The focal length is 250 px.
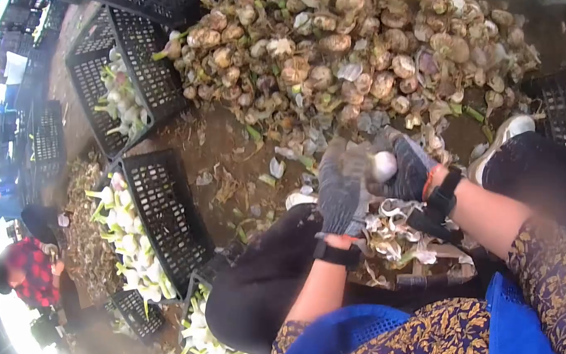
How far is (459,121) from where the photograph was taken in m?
0.50

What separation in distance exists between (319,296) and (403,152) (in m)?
0.23

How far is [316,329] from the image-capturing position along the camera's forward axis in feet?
0.85

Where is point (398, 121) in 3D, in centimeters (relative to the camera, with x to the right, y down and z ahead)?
(26.4, -13.4, 53.8)

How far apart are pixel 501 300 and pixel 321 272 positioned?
8.66 inches

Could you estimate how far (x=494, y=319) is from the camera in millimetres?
148

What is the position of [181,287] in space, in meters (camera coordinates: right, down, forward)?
(-0.320, 0.320, 0.671)

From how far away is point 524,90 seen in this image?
0.39m

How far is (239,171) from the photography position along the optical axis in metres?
0.72

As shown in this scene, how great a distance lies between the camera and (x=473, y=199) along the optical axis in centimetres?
25.6

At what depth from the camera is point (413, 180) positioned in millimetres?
321

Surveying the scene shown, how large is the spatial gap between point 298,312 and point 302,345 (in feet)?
0.18

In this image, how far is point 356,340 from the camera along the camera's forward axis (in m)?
0.29

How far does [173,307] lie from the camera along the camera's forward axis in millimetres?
1050

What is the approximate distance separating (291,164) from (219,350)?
591 mm

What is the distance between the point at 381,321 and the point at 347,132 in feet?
1.40

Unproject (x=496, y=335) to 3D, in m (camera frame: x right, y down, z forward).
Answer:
(0.181, 0.143, 0.131)
